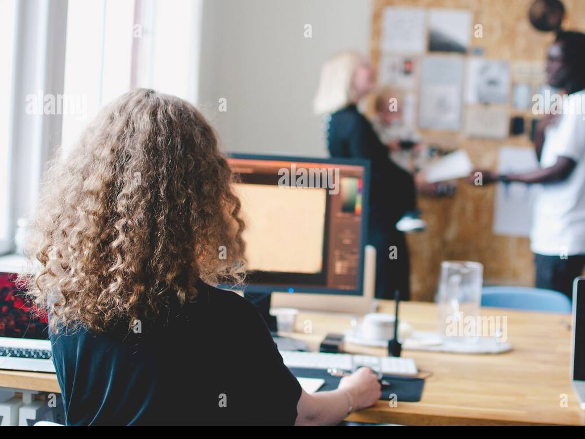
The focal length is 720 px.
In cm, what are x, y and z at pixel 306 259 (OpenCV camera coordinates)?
(4, 12, 213)

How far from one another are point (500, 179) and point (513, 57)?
33.3 inches

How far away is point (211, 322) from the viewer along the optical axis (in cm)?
123

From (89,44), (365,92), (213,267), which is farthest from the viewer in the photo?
(365,92)

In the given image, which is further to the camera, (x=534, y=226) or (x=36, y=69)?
(x=534, y=226)

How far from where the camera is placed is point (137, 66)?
348 cm

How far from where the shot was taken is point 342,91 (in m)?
3.72

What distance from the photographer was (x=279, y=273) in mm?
2132

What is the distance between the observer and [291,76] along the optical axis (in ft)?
14.9

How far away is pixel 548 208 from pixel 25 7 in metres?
2.47

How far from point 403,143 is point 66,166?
3.28 metres

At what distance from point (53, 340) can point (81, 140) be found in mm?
365

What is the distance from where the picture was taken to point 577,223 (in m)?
3.38

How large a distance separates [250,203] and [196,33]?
2124 mm

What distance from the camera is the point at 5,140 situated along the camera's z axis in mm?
2485

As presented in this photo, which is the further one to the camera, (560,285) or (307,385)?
(560,285)

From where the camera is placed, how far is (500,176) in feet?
13.2

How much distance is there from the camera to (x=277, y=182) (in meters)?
2.11

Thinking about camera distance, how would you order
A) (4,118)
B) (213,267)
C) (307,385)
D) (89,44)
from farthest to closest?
(89,44), (4,118), (307,385), (213,267)

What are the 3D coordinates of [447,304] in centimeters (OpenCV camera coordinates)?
(47, 26, 219)

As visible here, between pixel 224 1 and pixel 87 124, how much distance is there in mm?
3360

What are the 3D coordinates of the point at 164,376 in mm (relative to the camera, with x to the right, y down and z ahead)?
(-213, 261, 1210)

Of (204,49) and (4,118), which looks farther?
(204,49)
